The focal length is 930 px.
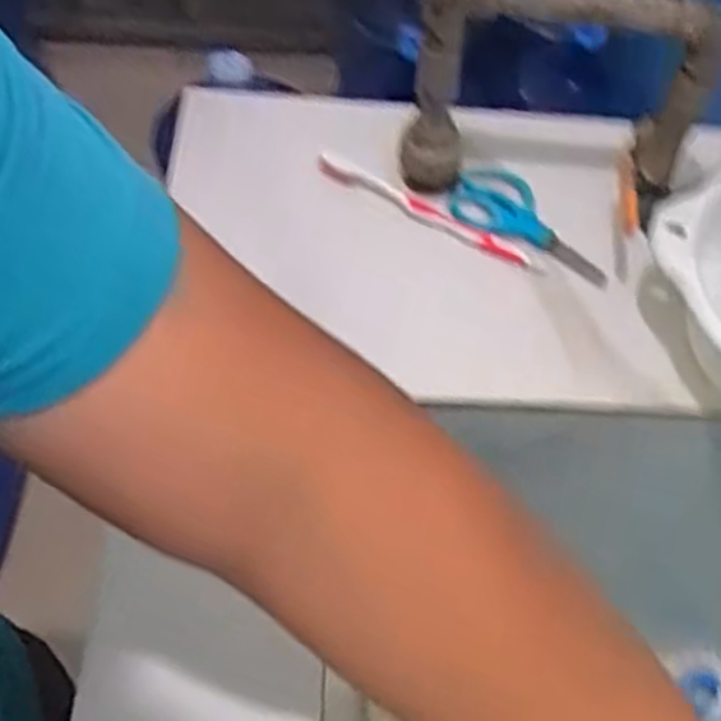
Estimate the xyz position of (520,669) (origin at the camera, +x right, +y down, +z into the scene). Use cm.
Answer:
(5.3, 10.2, 29.8)

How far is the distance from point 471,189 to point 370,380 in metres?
0.423

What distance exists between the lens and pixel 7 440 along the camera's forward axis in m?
0.282

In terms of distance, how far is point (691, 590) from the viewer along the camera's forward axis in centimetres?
78.5

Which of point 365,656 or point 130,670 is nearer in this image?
point 365,656

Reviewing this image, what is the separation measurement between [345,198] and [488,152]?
12.7 cm

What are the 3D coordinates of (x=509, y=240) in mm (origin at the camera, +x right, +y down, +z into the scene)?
(108, -86, 669)

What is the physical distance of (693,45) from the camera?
585 mm

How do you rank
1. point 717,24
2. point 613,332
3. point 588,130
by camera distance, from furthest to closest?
1. point 588,130
2. point 613,332
3. point 717,24

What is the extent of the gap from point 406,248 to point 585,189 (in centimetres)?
14.5

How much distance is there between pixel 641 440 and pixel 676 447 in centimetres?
2.9

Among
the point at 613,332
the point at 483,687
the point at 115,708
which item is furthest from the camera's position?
the point at 613,332

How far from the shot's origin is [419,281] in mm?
695

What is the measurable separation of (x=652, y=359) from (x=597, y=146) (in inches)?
7.64

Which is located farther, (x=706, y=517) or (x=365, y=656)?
(x=706, y=517)

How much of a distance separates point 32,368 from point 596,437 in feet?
1.863

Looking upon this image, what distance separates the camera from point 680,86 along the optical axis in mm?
626

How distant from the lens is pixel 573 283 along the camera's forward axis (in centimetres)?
65.9

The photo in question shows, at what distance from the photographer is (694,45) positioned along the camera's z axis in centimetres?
58.3

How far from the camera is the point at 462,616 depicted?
11.60 inches

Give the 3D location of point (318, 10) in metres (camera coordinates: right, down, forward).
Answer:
(-0.075, -0.668, 1.863)

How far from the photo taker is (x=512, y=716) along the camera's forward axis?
302 millimetres

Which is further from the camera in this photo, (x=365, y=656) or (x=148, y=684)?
(x=148, y=684)
